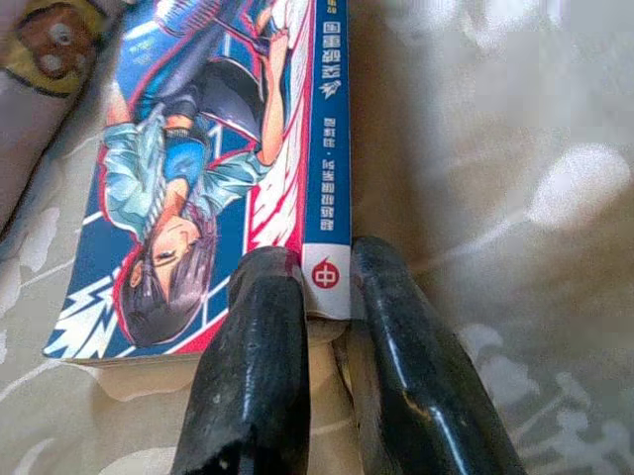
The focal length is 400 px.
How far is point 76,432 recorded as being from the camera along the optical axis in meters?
0.168

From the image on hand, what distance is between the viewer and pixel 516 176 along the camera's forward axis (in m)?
0.105

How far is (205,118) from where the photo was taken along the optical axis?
0.583 feet

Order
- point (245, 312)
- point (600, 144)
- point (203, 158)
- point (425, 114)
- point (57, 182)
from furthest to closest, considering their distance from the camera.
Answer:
point (57, 182), point (203, 158), point (425, 114), point (600, 144), point (245, 312)

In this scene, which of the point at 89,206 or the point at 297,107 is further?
the point at 89,206

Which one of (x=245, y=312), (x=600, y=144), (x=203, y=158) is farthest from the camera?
(x=203, y=158)

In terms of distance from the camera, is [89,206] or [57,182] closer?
[89,206]

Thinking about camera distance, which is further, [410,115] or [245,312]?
[410,115]

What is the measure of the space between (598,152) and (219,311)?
11.8cm

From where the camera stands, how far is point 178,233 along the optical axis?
160 millimetres

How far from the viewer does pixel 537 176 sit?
0.335ft

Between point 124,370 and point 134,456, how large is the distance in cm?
3.2

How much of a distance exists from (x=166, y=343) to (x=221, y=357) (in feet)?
0.297

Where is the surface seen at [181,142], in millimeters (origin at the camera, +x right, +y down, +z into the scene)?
(-60, -42, 179)

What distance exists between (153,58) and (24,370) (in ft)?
0.570

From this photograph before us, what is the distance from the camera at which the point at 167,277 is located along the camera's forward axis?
154 millimetres

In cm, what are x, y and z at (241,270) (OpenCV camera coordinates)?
(-1.6, 0.8, 8.8)

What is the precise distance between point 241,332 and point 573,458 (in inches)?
3.08

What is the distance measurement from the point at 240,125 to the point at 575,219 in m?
0.124

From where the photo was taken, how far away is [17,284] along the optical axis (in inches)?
8.85

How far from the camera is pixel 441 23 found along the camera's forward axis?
0.440ft

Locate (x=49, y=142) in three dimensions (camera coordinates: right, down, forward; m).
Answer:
(-0.168, -0.059, 0.250)

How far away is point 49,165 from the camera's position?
247 millimetres
